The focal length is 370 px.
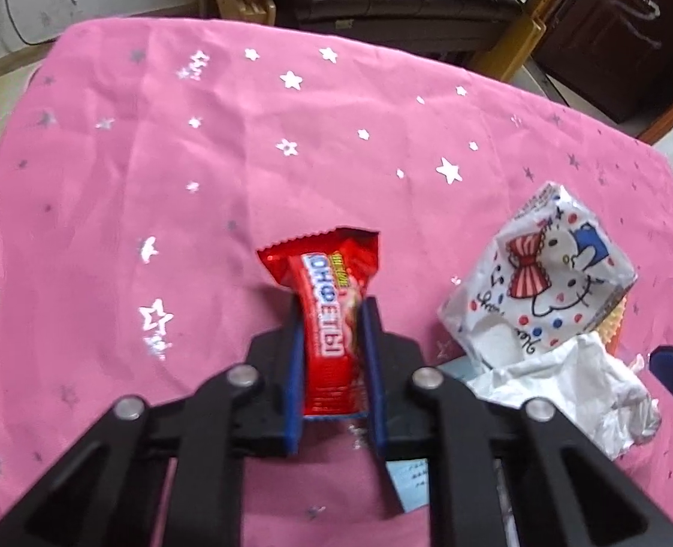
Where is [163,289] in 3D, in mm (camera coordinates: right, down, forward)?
(-65, 8, 130)

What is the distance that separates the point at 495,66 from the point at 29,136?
1423 millimetres

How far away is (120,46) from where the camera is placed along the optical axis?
15.6 cm

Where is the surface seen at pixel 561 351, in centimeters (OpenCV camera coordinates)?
(8.5, 3.3, 12.1)

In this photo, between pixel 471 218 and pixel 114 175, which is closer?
pixel 114 175

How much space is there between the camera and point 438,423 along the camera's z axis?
6.9 cm

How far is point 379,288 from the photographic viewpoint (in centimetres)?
15.3

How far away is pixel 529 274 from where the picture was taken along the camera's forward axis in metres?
0.13

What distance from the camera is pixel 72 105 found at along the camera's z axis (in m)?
0.14

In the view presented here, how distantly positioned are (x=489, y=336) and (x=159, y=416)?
0.367 feet

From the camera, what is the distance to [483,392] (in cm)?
12.0

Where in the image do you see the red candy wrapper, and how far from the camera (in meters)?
(328, 317), 0.107 meters

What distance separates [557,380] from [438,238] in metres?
0.09

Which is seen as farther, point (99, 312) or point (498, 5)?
point (498, 5)

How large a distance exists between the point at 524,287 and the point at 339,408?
83mm

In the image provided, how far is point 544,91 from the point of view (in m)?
1.52

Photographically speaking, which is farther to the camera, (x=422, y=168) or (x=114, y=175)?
(x=422, y=168)

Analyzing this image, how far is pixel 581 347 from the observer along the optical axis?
0.12 meters
